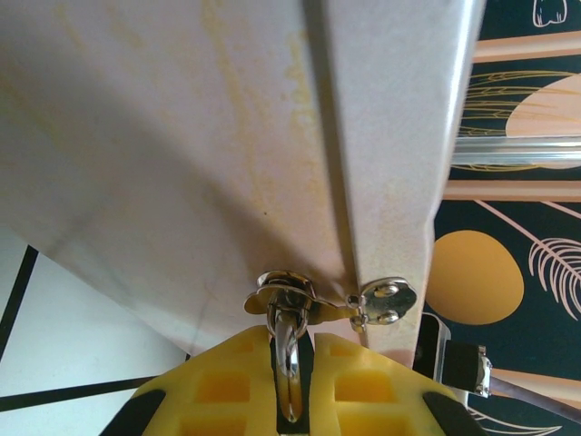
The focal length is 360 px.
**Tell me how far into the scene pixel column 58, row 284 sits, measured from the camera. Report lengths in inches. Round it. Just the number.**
4

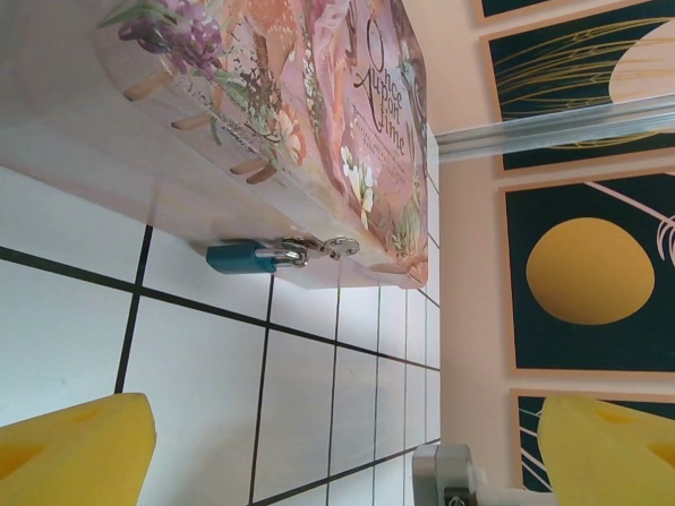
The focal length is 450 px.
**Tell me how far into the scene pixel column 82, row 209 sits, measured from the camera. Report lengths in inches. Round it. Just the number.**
6

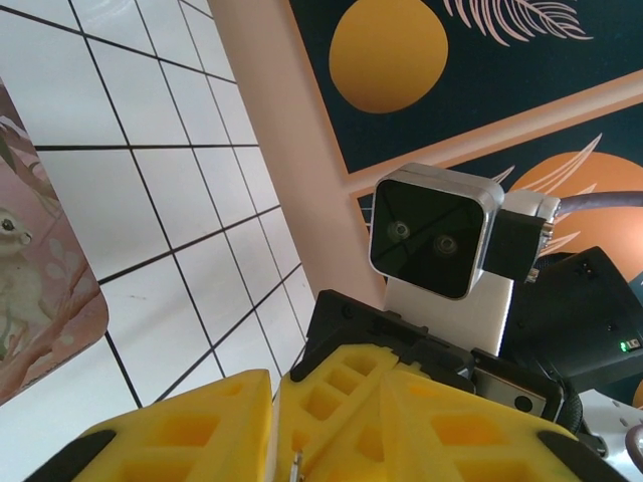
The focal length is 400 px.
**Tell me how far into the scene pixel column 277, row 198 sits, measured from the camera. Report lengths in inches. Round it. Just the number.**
26

